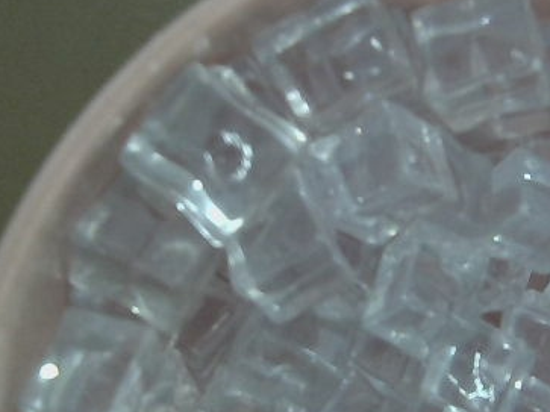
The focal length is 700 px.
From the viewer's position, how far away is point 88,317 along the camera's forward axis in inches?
6.86

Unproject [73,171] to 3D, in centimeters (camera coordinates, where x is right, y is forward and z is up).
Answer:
(-4.9, 17.6, 0.8)

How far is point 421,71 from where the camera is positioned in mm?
172

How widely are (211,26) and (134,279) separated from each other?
0.212 feet

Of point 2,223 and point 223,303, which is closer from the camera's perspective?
point 223,303

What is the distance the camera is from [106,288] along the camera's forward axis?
0.571 feet

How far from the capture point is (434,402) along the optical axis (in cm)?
17.9

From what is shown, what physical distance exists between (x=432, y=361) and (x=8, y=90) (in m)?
0.13

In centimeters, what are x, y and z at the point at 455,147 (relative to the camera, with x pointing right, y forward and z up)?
(4.6, 17.6, 1.5)

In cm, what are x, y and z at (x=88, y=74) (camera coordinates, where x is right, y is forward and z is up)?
(-5.1, 19.8, 3.6)

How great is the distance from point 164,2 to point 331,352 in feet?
0.35

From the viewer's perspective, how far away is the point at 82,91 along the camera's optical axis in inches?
7.81

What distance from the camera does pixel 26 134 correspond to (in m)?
0.20

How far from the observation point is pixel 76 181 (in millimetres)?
176

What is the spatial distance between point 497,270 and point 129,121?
0.335 feet

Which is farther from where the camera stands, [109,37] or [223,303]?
[109,37]

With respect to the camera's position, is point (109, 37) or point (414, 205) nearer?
point (414, 205)

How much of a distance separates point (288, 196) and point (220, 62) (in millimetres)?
36

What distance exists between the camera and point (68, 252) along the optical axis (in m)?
0.17

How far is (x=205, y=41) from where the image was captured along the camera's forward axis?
6.86 inches
